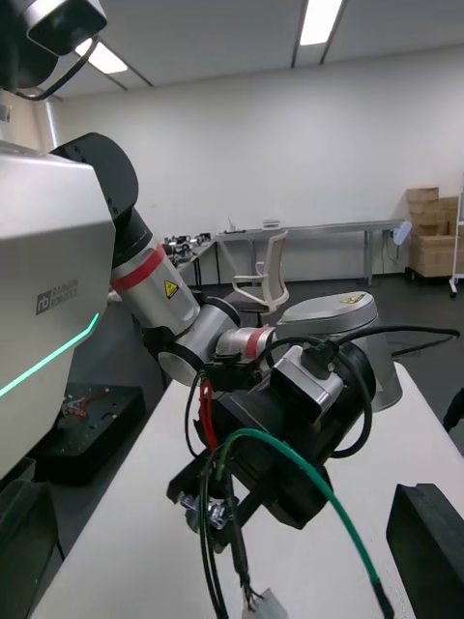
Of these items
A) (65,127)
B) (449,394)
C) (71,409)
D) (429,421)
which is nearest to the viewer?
(429,421)

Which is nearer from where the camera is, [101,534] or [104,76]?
[101,534]

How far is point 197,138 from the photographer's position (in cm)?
494.4

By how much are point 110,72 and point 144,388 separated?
12.253 ft

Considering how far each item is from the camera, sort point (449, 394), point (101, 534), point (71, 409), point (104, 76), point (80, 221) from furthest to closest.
point (104, 76) > point (449, 394) > point (71, 409) > point (101, 534) > point (80, 221)

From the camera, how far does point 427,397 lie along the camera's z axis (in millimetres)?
2331

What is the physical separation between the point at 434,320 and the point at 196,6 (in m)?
3.518

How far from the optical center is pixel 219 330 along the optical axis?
22.21 inches

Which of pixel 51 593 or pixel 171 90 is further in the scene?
pixel 171 90

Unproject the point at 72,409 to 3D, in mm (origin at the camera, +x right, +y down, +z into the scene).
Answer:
(-879, 567, 2164)

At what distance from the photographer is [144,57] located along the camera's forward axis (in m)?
4.125

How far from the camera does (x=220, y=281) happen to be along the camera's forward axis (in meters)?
5.229

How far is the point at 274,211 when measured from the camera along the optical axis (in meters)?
5.024

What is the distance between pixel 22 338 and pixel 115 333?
3.755 meters

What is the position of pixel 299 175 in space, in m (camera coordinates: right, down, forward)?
(0.928, -1.730, 4.857)

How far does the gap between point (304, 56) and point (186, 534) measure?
5.103 m

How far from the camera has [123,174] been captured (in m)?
0.464

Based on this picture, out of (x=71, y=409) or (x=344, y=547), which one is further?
(x=71, y=409)

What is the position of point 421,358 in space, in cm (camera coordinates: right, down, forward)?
(146.3, 35.8, 283.1)

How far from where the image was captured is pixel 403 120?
4510mm

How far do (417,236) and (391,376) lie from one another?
4677 millimetres

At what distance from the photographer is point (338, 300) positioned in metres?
0.409

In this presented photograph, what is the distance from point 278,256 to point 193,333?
7.855 feet
